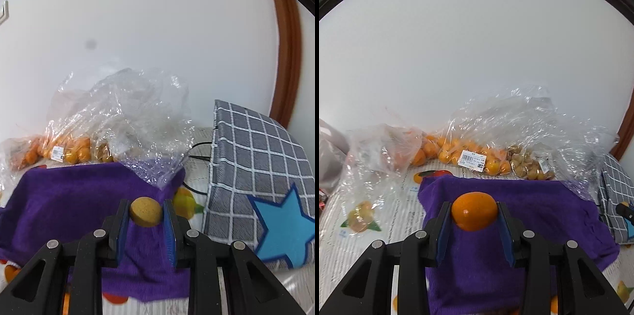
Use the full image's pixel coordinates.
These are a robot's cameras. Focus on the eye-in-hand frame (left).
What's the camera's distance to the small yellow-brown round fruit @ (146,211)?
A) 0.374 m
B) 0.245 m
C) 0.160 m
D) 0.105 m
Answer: D
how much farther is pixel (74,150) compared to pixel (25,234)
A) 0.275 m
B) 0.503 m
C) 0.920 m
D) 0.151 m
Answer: D
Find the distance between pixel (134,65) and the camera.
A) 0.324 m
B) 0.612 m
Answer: A
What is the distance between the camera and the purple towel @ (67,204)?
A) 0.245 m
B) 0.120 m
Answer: A
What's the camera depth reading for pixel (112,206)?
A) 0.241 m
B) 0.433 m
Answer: A
